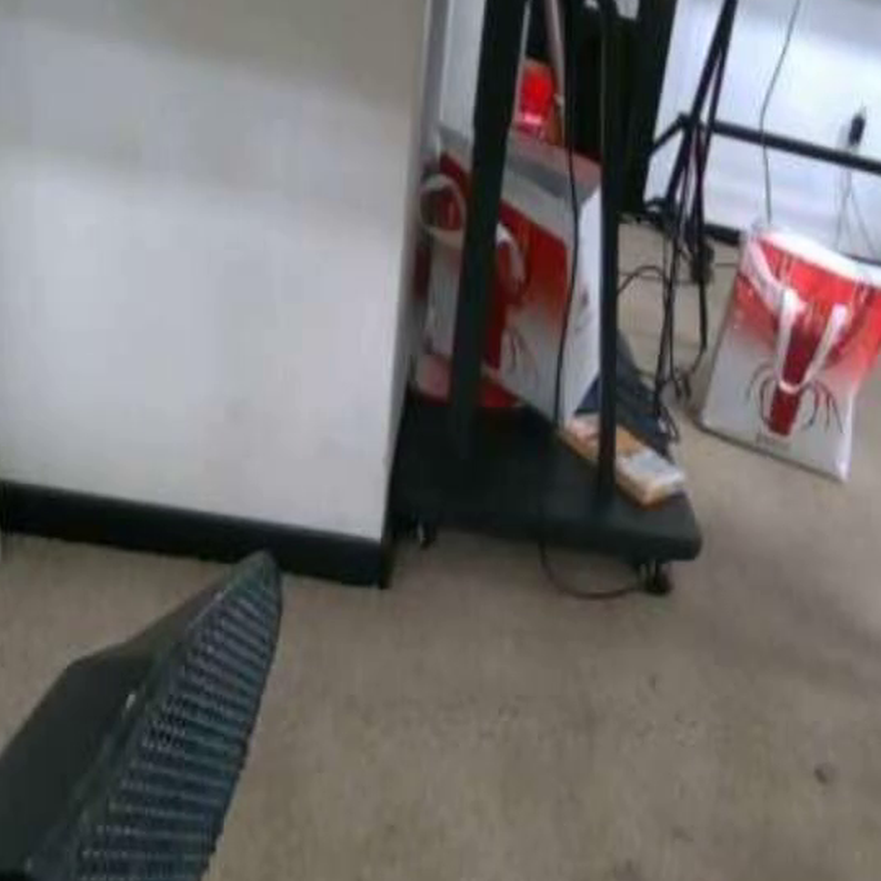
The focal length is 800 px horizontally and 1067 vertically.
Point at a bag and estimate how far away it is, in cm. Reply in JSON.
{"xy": [813, 314], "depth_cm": 140.3}
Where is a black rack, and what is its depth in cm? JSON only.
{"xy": [497, 474], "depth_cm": 106.7}
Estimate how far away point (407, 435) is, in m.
1.089
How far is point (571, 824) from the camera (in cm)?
75.5
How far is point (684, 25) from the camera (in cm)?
267.6
